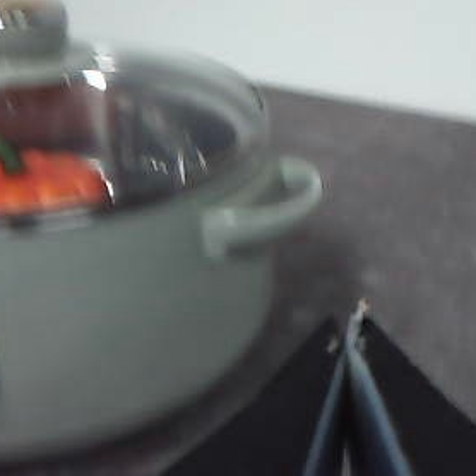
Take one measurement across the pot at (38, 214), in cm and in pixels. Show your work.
Physical size ≈ 20.5 cm
Edges: (51, 0), (56, 450)
Size in the image = √((56 − 51)² + (450 − 0)²) = 450 px
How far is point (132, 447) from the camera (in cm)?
37.2
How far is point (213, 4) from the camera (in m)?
0.873
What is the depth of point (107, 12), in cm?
92.3
